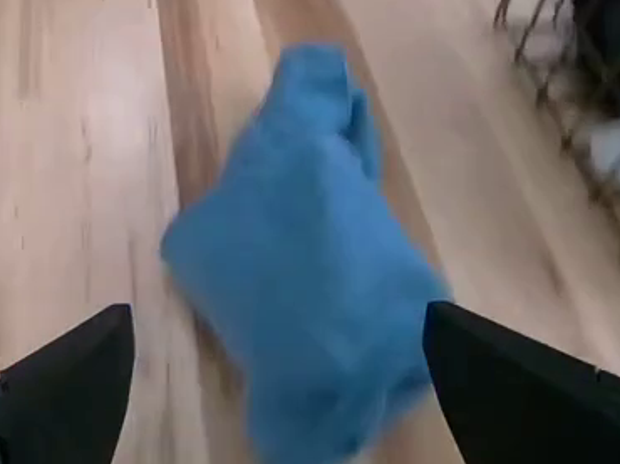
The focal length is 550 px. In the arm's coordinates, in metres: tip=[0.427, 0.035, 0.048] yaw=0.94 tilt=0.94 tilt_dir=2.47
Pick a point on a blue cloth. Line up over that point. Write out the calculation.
Blue cloth: pixel (307, 272)
Going straight down, the gripper lands at: (279, 354)
Gap right in the picture ≈ 0.008 m
Gap up in the picture ≈ 0.019 m
Picture right, in the arm's axes = (cos(yaw), sin(yaw)) = (cos(0.94), sin(0.94)) = (0.590, 0.808)
Picture up, in the arm's axes = (-sin(yaw), cos(yaw)) = (-0.808, 0.590)
Move = gap right × picture right + gap up × picture up = 0.008 × (0.590, 0.808) + 0.019 × (-0.808, 0.590) = (-0.011, 0.018) m
Goal = tip + move = (0.427, 0.035) + (-0.011, 0.018) = (0.416, 0.053) m
Length of the move = √((-0.011)² + 0.018²) = 0.021 m
Lined up to begin with (within 0.02 m)? 0.021 ≥ 0.02, so no
